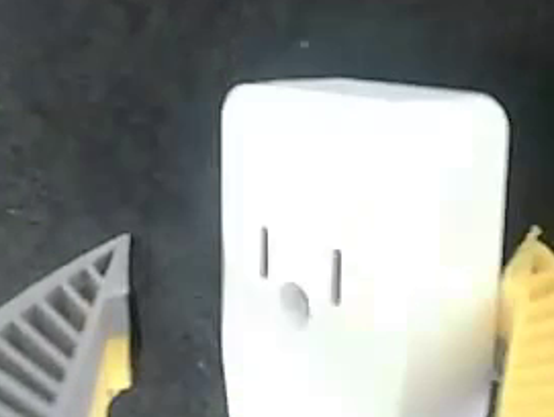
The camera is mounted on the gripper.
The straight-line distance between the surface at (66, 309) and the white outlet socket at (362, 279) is 3.6 cm.
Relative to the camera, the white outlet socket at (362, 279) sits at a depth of 10.8 cm.
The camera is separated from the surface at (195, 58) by 13.0 cm.
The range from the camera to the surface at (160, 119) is 13.2 cm.
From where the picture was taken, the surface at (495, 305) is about 11.7 cm away.
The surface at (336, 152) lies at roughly 10.6 cm from the camera.
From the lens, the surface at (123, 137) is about 13.3 cm away.
